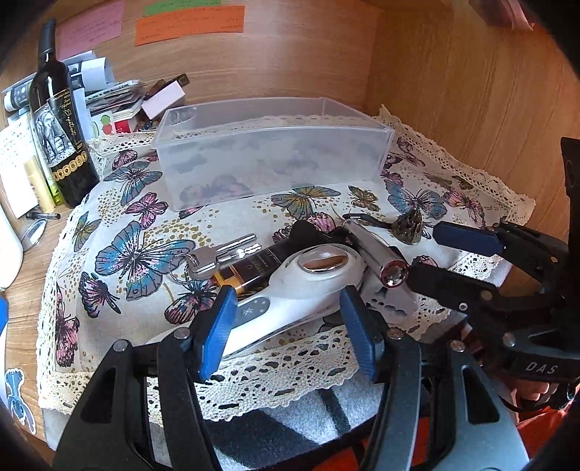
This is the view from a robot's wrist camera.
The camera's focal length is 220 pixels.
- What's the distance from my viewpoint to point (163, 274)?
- 147 millimetres.
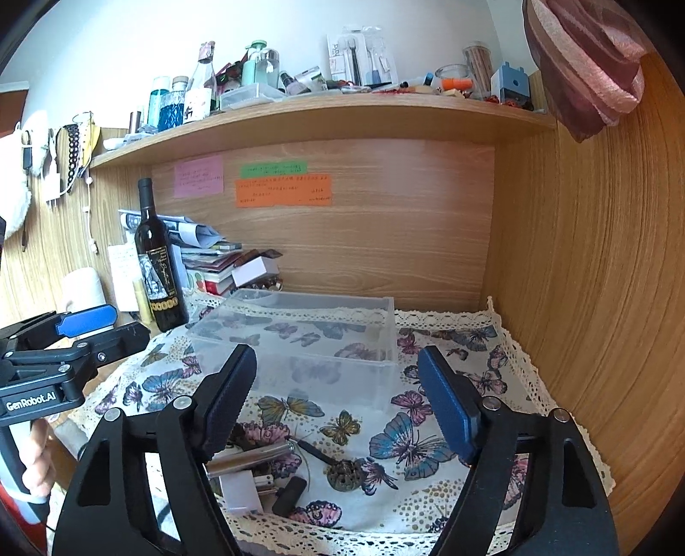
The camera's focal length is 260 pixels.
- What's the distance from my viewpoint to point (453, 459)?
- 195 millimetres.
